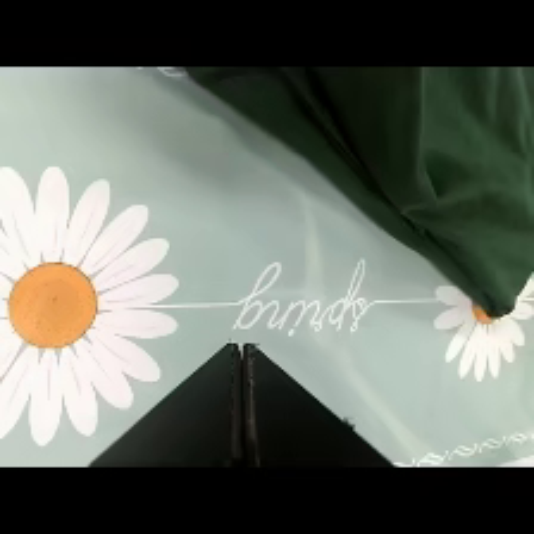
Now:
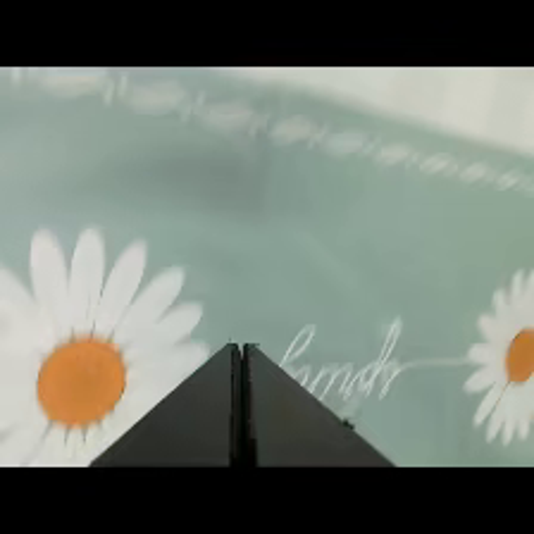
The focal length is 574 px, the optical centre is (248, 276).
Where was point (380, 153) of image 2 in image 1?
hidden
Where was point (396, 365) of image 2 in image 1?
[365, 302]
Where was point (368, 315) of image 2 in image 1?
[334, 251]
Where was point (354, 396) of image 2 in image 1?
[325, 329]
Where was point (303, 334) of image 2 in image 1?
[271, 271]
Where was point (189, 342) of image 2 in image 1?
[157, 271]
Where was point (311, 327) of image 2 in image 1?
[278, 265]
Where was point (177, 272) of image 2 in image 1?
[143, 203]
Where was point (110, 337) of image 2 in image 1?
[80, 263]
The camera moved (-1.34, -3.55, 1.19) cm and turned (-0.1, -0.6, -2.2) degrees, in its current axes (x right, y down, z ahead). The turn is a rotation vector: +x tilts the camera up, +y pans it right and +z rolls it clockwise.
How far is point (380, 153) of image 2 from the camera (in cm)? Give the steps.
Match in image 1: hidden, so can't triangulate
Estimated depth ≈ 31.2 cm
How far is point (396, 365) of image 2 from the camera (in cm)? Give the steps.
Match in image 1: (365, 302)
Lens distortion: small
With the camera's turn undone = (365, 302) rotated by (0.1, 0.6, 2.2) degrees = (370, 306)
Parallax in y = 306 - 365 = -59 px
Pixels from centre = 306 - 276 = 30 px
Depth = (focal length * move down - pixels from centre * move ahead) / parallax = (574 * (-3.55) - 30 * 1.19) / (-59) = (-2037.7 - 35.7) / (-59) = -2073.4 / (-59) = 35.1 cm
